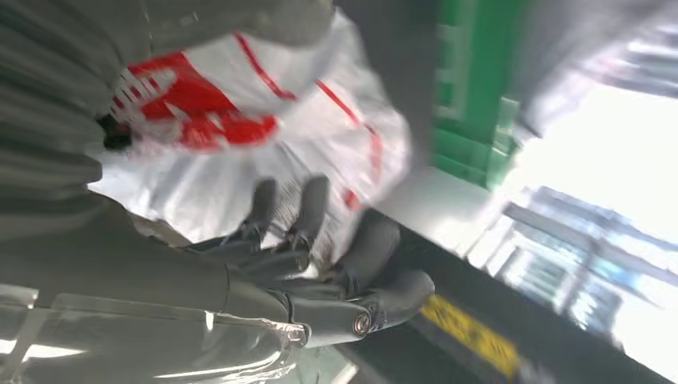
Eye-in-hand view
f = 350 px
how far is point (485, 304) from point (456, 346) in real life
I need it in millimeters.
Roughly 47 millimeters.

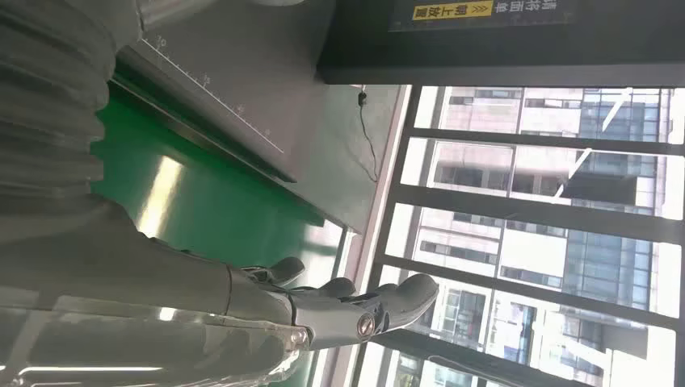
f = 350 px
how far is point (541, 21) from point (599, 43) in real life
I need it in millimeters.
Roughly 60 millimeters.

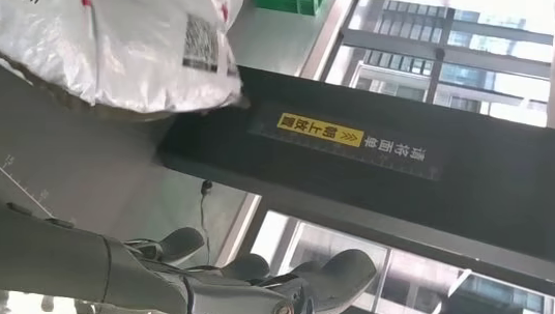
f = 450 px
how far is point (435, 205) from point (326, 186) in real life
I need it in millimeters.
Roughly 101 millimeters.

